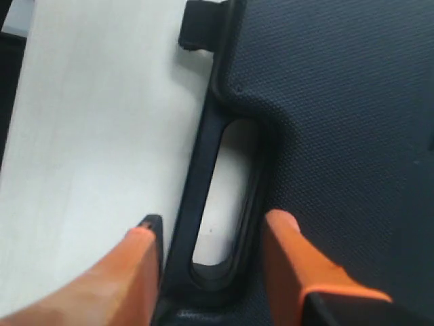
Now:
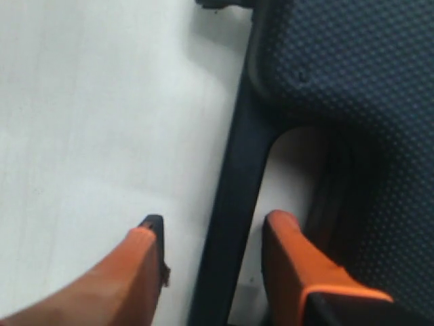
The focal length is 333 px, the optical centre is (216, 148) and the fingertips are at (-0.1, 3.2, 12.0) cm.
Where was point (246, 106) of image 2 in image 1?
[209, 107]
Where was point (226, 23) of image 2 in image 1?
[197, 59]
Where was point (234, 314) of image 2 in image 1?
[198, 254]
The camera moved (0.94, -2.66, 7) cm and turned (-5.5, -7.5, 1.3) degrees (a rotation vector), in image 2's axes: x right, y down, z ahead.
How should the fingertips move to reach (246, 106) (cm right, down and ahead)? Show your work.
Match in image 1: (209, 107)
Lens distortion: small
With the camera's turn undone = (209, 107) rotated by (5.5, 7.5, -1.3) degrees = (252, 73)
Shift in y = 73 - 106 = -33 px
Pixels from centre = 73 - 148 = -75 px
Depth = (focal length * move down - pixels from centre * move ahead) / shift = (333 * (-2.66) - (-75) * 7) / (-33) = (-885.78 - (-525)) / (-33) = -360.78 / (-33) = 10.9 cm
Right of the camera = (x - centre x) * depth / focal length = (246 - 216) * 10.9 / 333 = 1.0 cm
Down from the camera = (y - centre y) * depth / focal length = (106 - 148) * 10.9 / 333 = -1.4 cm
From the fingertips = (right, down, depth) - fingertips = (1.0, -1.4, 10.9) - (-0.1, 3.2, 12.0) = (1.1, -4.6, -1.1) cm
If I closed now, would that point be between the fingertips? no
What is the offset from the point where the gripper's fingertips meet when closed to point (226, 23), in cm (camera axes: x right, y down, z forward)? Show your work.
Match in image 1: (197, 59)
Lens distortion: small
With the camera's turn undone = (197, 59) rotated by (5.5, 7.5, -1.3) degrees = (238, 24)
Shift in x = 238 - 226 = 12 px
Pixels from centre = 238 - 216 = 22 px
Depth = (focal length * move right - pixels from centre * move ahead) / shift = (333 * 0.94 - 22 * 7) / 12 = (313.02 - 154) / 12 = 159.02 / 12 = 13.3 cm
Right of the camera = (x - centre x) * depth / focal length = (226 - 216) * 13.3 / 333 = 0.4 cm
Down from the camera = (y - centre y) * depth / focal length = (23 - 148) * 13.3 / 333 = -5.0 cm
From the fingertips = (right, down, depth) - fingertips = (0.4, -5.0, 13.3) - (-0.1, 3.2, 12.0) = (0.5, -8.2, 1.3) cm
If I closed now, would that point be between the fingertips? no
